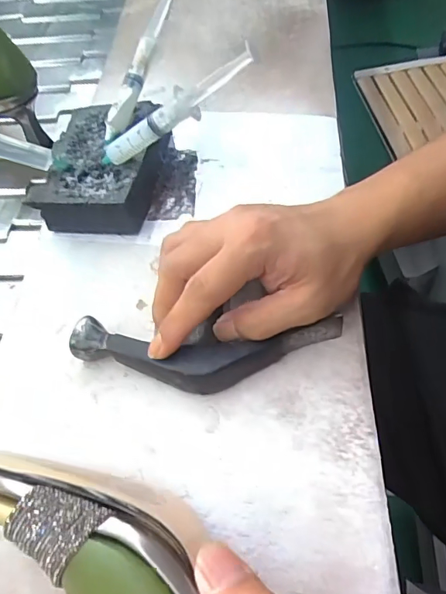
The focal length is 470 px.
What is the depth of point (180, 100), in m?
0.329
